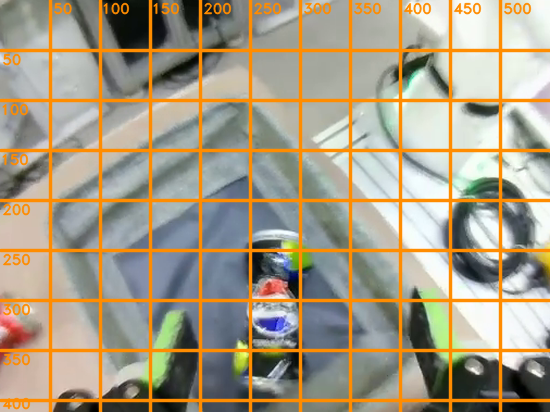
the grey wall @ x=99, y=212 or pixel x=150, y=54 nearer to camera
The grey wall @ x=99, y=212.
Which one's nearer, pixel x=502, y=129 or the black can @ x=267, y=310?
The black can @ x=267, y=310.
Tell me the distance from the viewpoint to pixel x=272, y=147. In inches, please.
About 15.0 inches.
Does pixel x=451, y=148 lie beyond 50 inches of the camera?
no
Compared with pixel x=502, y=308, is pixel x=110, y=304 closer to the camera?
yes
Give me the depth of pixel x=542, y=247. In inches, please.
Somewhere near 19.3 inches.
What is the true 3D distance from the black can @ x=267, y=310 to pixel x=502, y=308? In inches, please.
I'd say 14.9 inches.
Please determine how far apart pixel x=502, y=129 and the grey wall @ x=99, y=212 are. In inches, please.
23.1 inches
